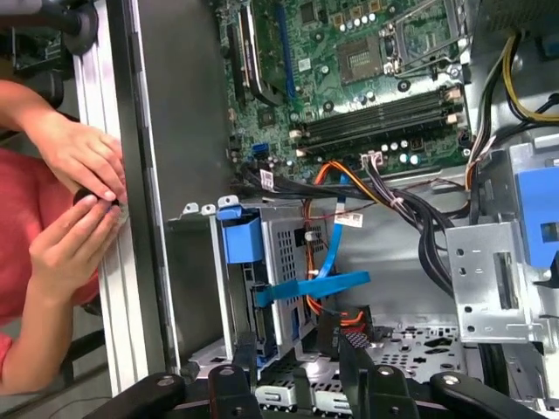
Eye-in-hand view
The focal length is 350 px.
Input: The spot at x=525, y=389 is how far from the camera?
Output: 8.0 inches.
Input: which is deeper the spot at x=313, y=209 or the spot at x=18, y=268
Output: The spot at x=18, y=268.
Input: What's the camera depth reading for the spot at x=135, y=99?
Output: 10.5 inches.
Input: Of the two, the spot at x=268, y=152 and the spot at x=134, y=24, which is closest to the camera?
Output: The spot at x=134, y=24.
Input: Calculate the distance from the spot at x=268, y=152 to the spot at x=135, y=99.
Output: 6.3 inches.
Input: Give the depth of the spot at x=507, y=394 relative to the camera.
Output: 7.4 inches.
